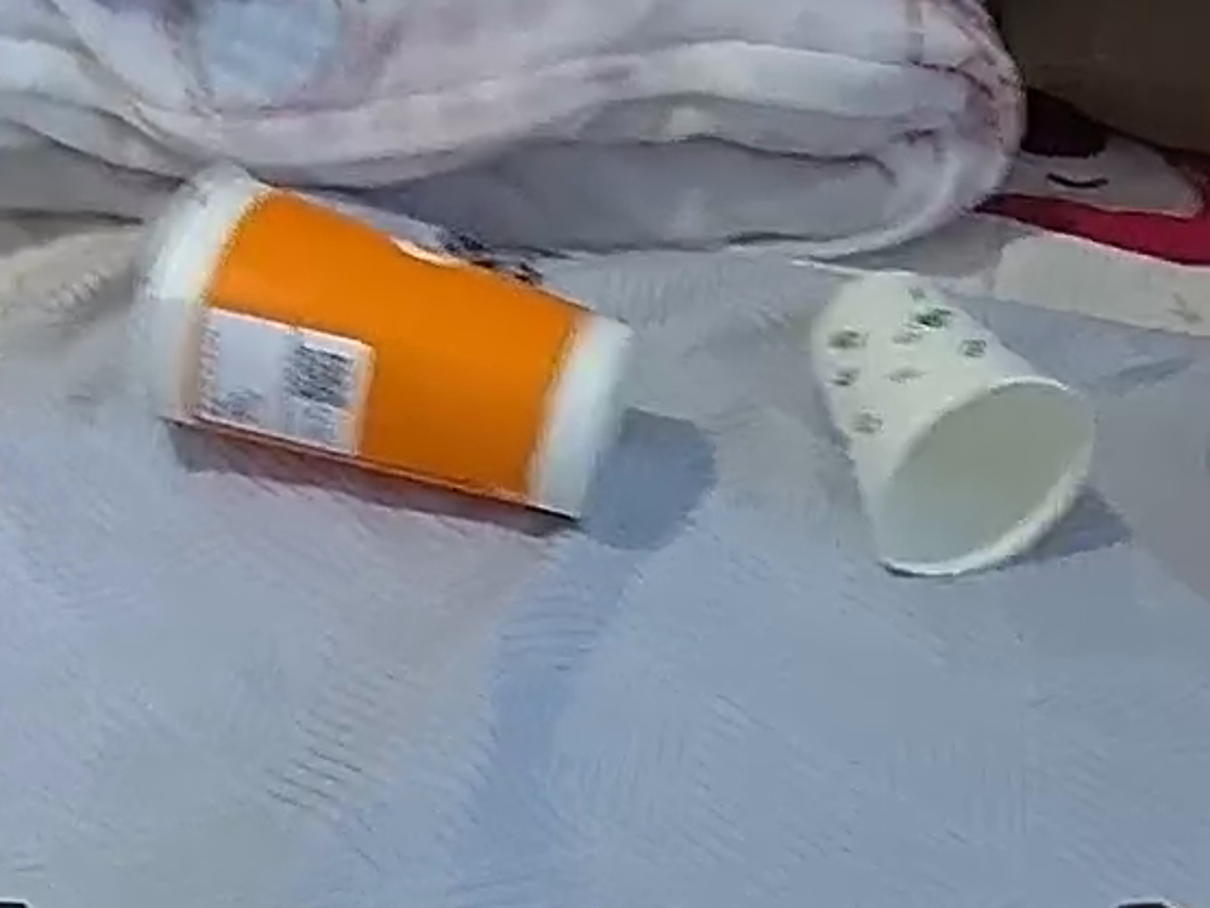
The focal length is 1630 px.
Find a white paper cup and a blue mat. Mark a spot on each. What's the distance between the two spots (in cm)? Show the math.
White paper cup: at (952, 456), depth ~ 46.6 cm
Blue mat: at (756, 854), depth ~ 41.9 cm
Offset in the image plane ~ 12.4 cm
Depth offset = 46.6 - 41.9 = 4.7 cm
Distance = sqrt(offset in the image plane**2 + depth offset**2) = sqrt(12.4**2 + 4.7**2) = 13.3 cm
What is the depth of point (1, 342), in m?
0.54
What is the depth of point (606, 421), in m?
0.46
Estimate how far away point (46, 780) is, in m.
0.42
